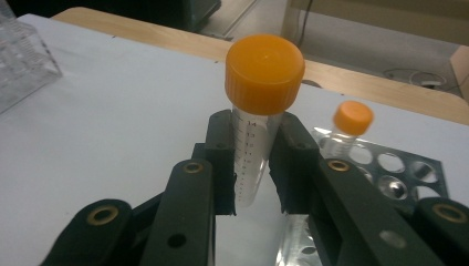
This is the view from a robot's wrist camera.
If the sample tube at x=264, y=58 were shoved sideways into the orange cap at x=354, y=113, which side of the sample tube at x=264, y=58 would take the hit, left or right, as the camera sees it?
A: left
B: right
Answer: B
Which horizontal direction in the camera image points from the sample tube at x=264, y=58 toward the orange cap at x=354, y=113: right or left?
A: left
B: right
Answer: B
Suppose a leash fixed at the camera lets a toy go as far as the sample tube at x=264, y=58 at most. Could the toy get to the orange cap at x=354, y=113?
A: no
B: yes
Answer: A
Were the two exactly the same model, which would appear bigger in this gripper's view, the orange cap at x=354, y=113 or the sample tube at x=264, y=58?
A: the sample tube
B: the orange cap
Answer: A
